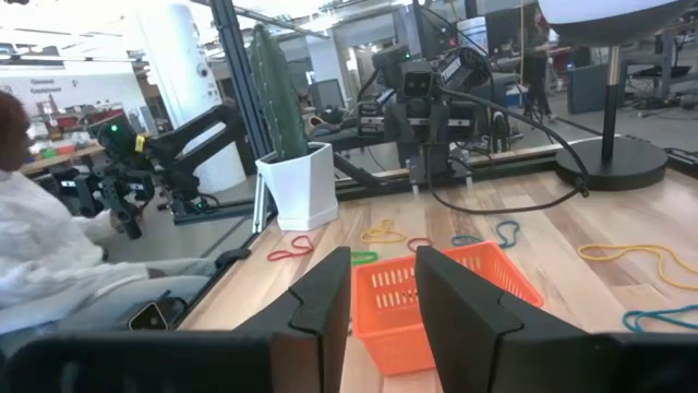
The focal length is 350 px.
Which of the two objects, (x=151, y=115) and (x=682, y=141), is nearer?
(x=682, y=141)

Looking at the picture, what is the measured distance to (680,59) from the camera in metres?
3.561

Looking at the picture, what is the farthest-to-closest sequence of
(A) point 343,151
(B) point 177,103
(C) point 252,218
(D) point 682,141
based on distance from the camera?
(B) point 177,103 > (D) point 682,141 > (A) point 343,151 > (C) point 252,218

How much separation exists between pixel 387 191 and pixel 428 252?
65.8 centimetres

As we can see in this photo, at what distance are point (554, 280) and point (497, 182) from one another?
0.323m

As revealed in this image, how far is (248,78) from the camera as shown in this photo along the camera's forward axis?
2.398 ft

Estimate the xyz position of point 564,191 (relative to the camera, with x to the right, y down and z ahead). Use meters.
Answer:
(0.354, -0.013, 0.582)

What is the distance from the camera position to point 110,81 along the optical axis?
14.277 feet

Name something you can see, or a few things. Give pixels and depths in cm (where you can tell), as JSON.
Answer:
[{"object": "bin", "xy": [496, 272], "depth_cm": 35.6}, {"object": "person", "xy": [45, 251]}]

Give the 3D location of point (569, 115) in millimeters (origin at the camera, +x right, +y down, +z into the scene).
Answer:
(2354, -902, 3769)

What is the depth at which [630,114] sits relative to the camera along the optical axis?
3.587 m

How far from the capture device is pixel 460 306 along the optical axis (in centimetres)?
7.3

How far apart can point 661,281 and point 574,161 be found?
1.043 ft

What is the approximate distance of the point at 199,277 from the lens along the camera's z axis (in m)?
0.572

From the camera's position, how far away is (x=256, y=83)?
61.5 centimetres

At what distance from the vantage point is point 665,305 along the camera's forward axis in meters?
0.316

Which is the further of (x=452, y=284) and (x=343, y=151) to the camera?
(x=343, y=151)

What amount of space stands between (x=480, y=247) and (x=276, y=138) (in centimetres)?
41.4
